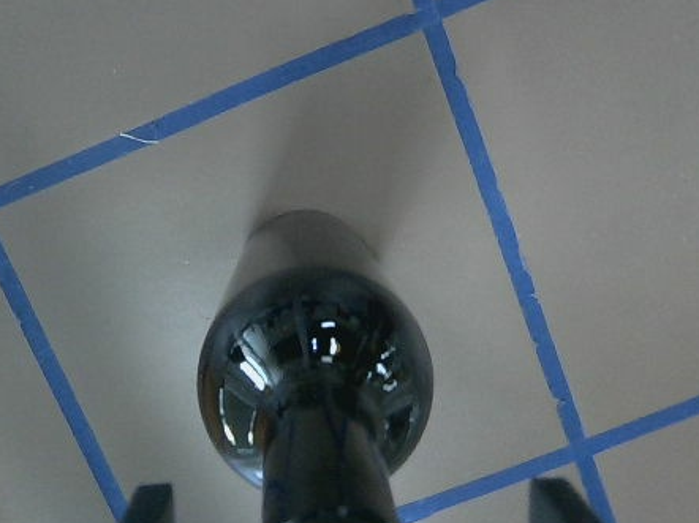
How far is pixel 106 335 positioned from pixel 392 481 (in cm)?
17.1

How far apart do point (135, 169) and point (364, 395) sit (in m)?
0.215

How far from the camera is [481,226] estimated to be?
375mm

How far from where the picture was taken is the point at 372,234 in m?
0.372

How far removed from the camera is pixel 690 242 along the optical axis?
38.4 cm

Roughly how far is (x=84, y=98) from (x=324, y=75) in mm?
118

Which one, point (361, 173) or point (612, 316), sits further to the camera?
point (612, 316)

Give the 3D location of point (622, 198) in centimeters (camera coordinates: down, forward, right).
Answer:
(-3.2, 37.7, 13.7)

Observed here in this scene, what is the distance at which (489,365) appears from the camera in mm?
391

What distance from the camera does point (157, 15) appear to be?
0.340m

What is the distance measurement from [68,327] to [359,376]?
0.759 feet

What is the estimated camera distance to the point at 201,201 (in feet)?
1.186

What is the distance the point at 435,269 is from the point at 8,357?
0.226 m

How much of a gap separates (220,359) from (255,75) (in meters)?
0.182

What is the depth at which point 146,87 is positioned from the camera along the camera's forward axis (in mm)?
347

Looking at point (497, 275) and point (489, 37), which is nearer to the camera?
point (489, 37)

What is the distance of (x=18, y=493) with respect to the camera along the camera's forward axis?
0.387m

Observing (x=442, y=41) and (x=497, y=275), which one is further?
(x=497, y=275)

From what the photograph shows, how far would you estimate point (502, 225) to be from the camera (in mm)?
375

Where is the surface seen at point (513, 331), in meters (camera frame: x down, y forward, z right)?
(0.036, 0.388, 0.085)

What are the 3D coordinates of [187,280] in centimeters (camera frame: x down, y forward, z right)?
(1.0, 37.0, -8.3)
